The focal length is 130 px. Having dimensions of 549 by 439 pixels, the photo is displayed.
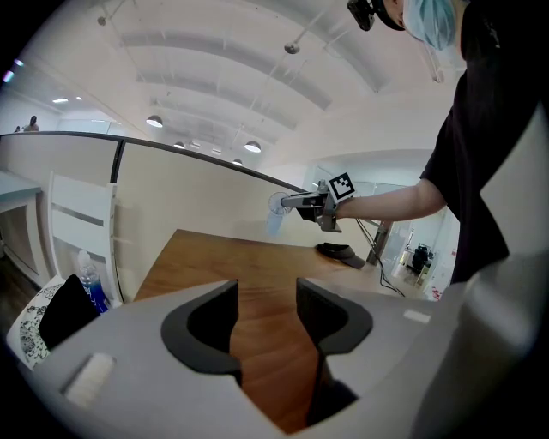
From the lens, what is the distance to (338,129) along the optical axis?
235.6 cm

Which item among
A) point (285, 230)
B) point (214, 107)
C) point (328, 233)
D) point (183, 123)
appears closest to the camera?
point (285, 230)

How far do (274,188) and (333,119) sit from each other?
332.5 cm

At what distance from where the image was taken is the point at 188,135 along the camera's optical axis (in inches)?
180.74

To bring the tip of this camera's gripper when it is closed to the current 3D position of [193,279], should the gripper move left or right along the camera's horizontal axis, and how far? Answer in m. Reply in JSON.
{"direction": "left", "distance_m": 0.164}

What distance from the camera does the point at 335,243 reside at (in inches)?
30.98

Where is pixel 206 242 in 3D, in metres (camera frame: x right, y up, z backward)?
(-0.216, -0.079, -0.390)

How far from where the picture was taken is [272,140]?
4881mm

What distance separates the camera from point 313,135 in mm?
3127

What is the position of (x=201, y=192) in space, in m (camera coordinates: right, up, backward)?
(-0.250, 0.089, -0.415)

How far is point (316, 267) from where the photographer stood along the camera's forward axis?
459 millimetres

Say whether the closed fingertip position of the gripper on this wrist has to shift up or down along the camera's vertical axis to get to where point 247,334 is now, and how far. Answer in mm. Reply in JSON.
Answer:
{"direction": "down", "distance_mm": 116}

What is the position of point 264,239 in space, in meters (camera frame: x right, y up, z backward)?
(-0.035, -0.096, -0.562)

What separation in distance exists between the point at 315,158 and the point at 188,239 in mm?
3363

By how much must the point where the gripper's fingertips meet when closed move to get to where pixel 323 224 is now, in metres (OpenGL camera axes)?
(0.130, 0.036, -0.226)

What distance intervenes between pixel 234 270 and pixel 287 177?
174.69 inches

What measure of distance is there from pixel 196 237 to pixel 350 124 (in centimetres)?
318.5

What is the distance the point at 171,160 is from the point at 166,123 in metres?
6.443

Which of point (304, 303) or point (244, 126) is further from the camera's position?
point (244, 126)

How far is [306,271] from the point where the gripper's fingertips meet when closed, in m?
0.334

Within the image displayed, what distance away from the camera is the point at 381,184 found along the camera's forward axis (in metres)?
3.092

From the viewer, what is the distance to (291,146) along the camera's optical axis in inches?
161.94

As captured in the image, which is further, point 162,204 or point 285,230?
point 285,230

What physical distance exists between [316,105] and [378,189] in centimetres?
296.6

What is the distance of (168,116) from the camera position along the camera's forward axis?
3.384 metres

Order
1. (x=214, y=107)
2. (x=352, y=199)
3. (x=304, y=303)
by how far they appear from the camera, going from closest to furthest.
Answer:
(x=304, y=303) → (x=352, y=199) → (x=214, y=107)

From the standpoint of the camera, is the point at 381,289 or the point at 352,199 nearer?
the point at 352,199
